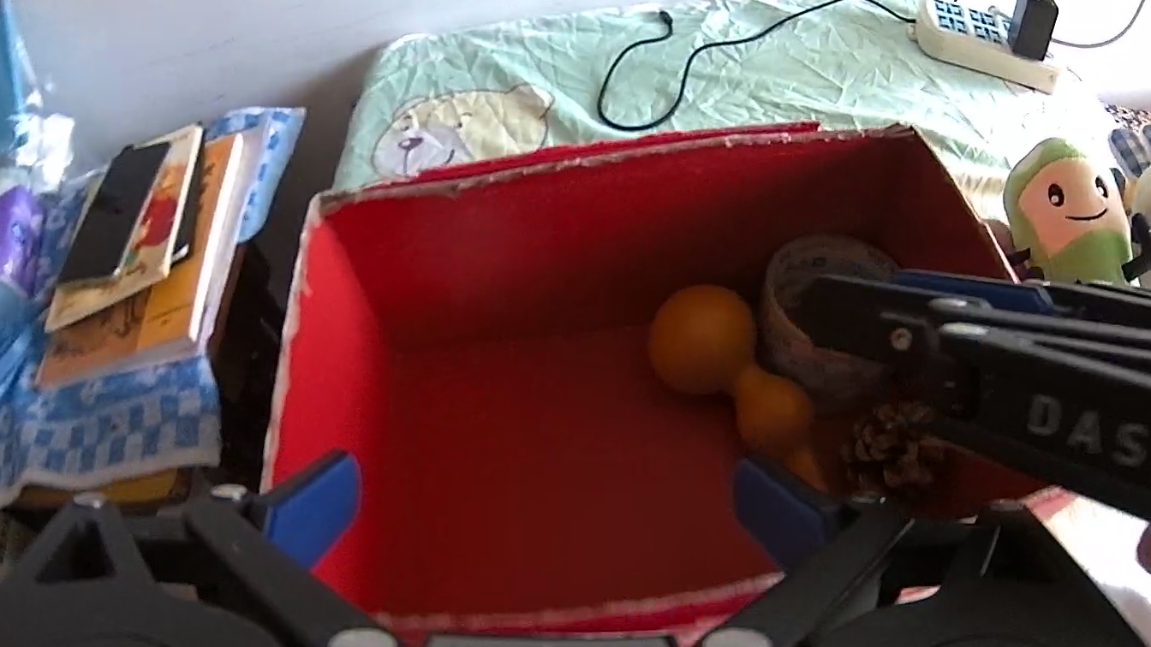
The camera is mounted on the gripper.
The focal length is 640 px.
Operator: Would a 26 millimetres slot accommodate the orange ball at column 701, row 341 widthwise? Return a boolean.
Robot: false
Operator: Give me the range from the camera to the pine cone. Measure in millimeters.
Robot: 252 millimetres
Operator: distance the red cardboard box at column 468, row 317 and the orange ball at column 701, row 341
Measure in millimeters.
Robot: 123 millimetres
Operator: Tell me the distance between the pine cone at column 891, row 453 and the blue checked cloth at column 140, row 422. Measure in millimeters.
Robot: 467 millimetres
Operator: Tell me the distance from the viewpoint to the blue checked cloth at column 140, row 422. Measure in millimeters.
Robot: 383 millimetres
